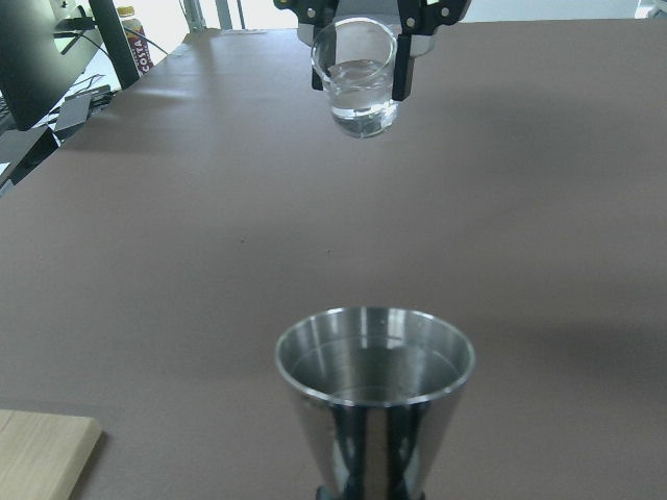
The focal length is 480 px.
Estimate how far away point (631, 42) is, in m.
0.891
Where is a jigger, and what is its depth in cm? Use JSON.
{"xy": [376, 375], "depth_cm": 14.3}
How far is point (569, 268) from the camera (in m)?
0.447
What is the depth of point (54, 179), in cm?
64.8
